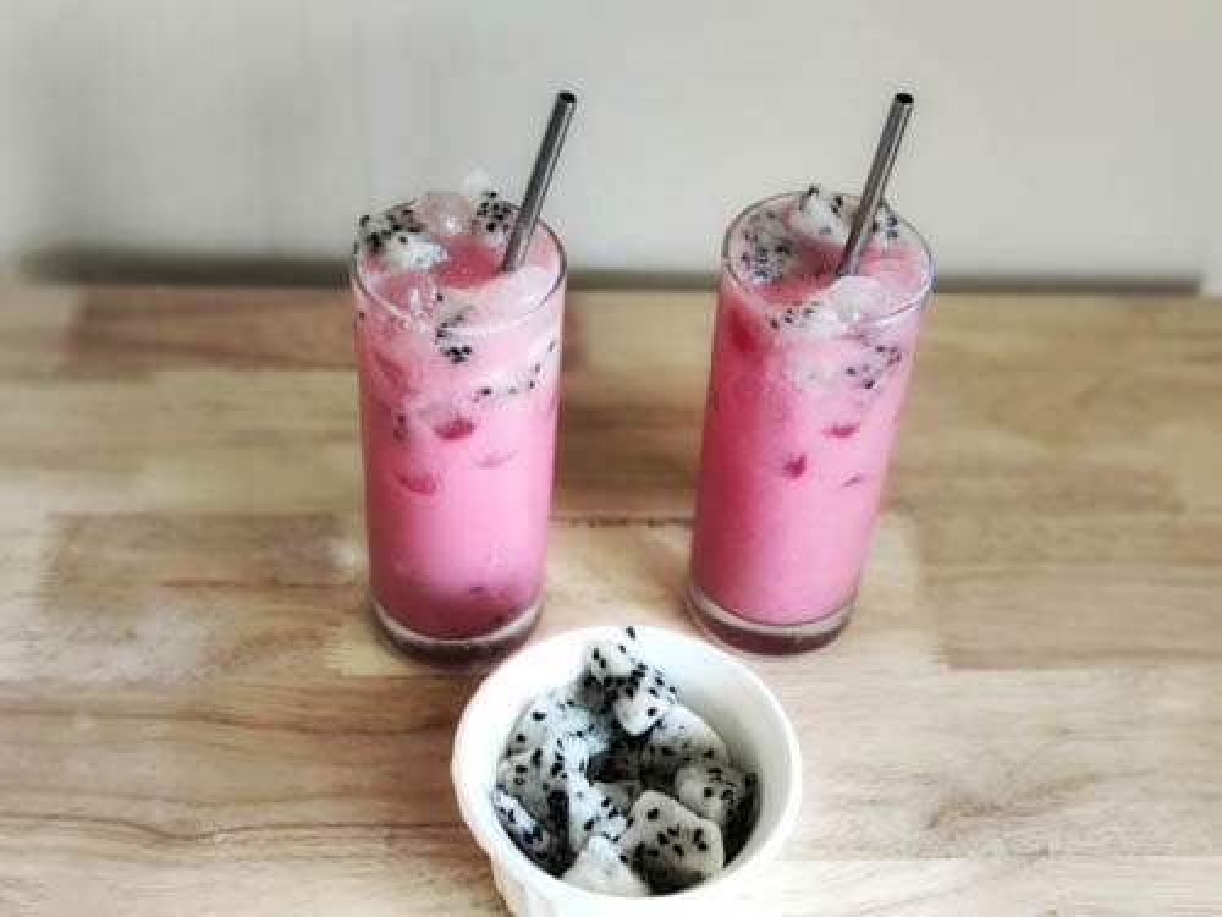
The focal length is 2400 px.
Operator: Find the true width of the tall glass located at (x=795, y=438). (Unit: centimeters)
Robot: 6.0 cm
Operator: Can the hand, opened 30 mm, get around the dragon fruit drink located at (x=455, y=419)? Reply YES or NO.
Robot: NO
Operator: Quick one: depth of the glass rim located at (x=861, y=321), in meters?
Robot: 0.733 m
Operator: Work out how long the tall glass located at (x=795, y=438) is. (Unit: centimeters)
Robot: 14.8 cm
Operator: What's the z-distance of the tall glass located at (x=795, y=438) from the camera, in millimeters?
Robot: 767 mm
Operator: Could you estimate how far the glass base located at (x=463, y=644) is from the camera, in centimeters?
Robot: 81.1 cm
